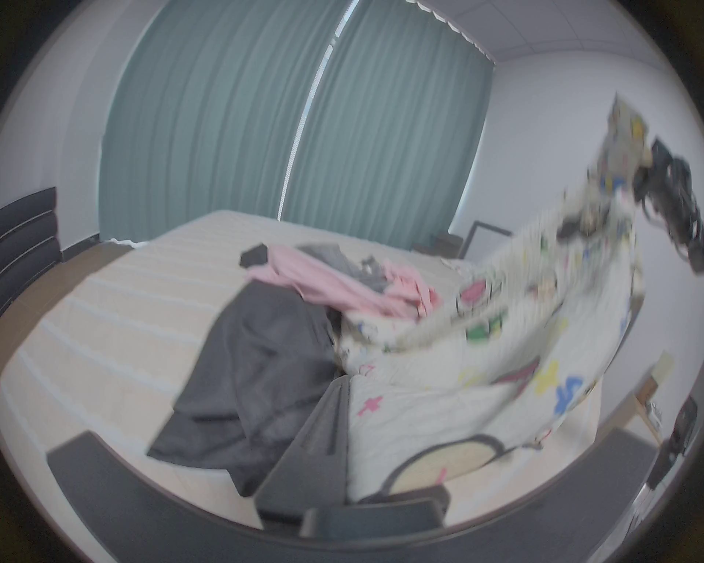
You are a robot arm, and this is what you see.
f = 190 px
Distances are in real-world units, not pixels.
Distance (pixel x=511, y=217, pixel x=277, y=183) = 184 cm
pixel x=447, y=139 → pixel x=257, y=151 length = 163 cm
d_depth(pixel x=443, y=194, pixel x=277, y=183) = 44 cm
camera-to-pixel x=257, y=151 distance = 107 cm
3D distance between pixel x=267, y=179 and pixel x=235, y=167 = 24 cm
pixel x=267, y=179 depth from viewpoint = 118 cm
